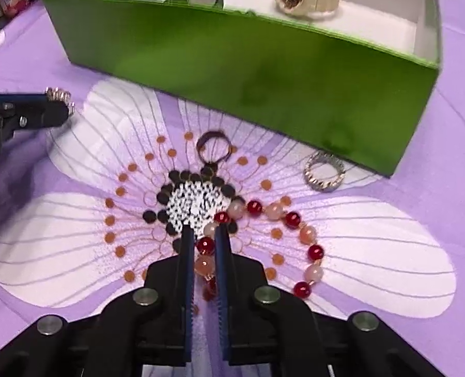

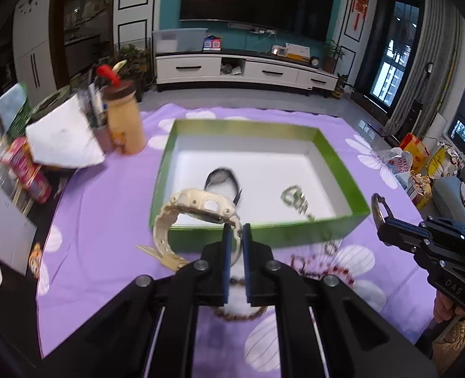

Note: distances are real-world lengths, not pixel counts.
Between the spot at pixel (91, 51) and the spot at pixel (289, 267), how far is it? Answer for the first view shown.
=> About 209 mm apart.
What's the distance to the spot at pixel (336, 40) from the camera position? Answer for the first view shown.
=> Roughly 114 mm.
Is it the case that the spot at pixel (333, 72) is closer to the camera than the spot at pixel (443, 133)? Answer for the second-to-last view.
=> yes
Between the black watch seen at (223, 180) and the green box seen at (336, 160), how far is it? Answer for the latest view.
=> Around 195 mm.
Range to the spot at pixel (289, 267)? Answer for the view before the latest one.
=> Somewhere near 141 mm.
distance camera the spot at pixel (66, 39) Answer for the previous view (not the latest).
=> Close to 217 mm.
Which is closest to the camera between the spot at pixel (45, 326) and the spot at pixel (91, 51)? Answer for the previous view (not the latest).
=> The spot at pixel (45, 326).
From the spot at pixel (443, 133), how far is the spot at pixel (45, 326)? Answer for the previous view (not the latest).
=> About 226 mm apart.
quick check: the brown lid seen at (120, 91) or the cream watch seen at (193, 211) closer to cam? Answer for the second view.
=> I'd say the cream watch.
